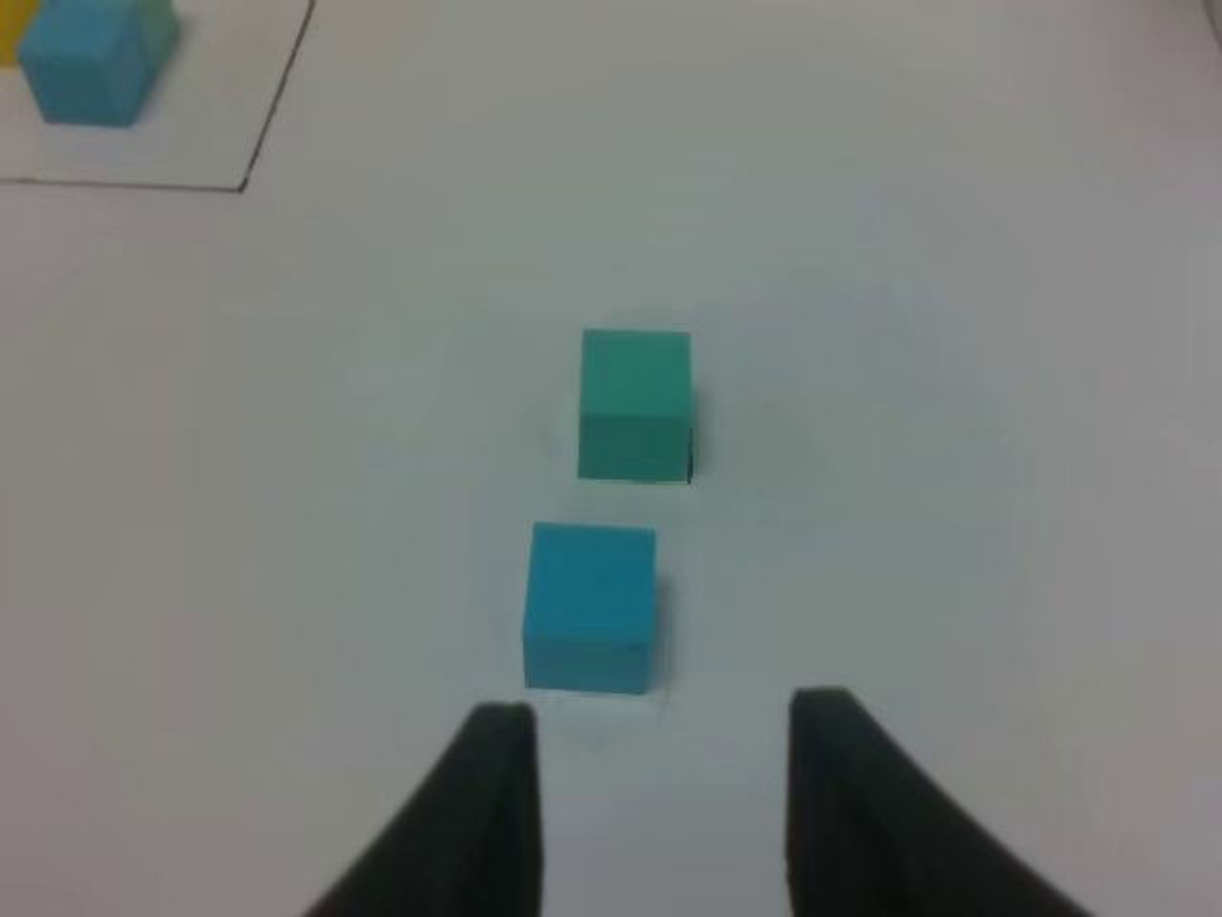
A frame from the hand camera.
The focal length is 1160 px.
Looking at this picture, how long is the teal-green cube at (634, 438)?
approximately 2 inches
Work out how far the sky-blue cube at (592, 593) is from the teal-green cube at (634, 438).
approximately 3 inches
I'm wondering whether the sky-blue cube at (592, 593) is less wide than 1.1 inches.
no
